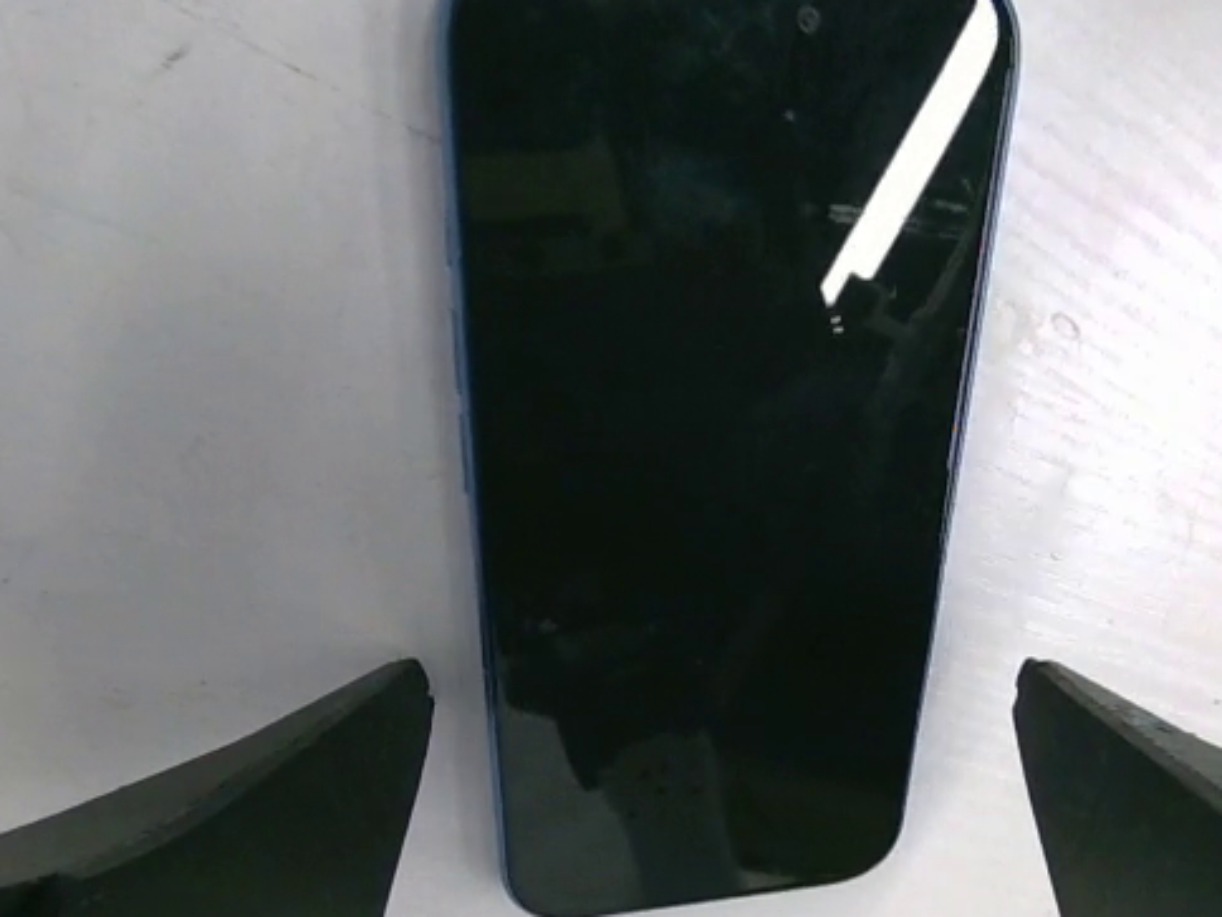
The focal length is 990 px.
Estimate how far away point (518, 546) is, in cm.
13.4
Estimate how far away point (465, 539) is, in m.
0.140
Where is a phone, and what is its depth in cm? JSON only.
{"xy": [728, 160], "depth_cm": 11.9}
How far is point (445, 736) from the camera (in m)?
0.153
